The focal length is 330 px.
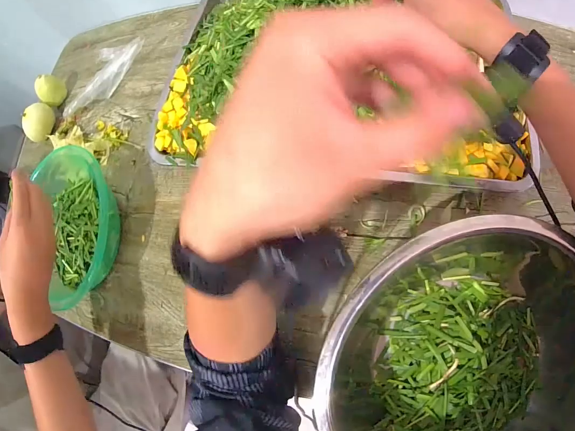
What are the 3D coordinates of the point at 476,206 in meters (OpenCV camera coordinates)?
(0.222, -0.008, 0.347)

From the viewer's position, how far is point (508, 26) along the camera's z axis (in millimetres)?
181

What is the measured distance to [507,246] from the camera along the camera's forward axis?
1.136ft

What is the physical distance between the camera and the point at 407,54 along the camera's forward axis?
0.351ft

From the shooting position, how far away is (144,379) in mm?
508

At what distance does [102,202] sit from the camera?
0.379 metres

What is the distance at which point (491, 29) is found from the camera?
0.607 feet

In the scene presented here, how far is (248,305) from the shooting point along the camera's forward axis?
0.751ft

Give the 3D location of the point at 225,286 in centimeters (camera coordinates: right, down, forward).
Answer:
(-3.7, 4.2, 19.0)

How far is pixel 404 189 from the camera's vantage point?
36.9 cm

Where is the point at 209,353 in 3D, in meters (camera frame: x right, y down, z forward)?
(-0.066, 0.113, 0.251)

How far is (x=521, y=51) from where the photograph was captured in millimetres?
174
